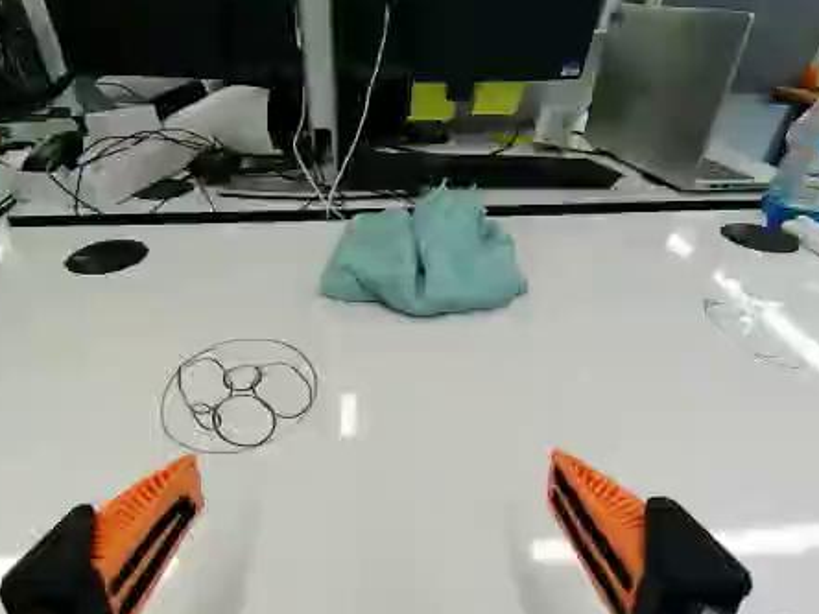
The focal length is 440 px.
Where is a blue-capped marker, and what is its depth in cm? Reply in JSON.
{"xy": [814, 236], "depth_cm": 54.6}
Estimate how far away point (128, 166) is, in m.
0.63
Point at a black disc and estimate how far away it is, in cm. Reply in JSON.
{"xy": [104, 255], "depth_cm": 51.3}
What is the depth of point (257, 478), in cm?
28.0
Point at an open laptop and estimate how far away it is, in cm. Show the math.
Location: (670, 85)
Edges: (673, 8), (673, 187)
Size in the image = 187 − 8 = 179 px
Real size ≈ 24.9 cm
Depth = focal length × real size ÷ size in the image = 440 × 24.9 ÷ 179 = 61.2 cm
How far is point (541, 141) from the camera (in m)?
0.80
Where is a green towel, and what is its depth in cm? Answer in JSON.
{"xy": [427, 255], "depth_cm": 45.9}
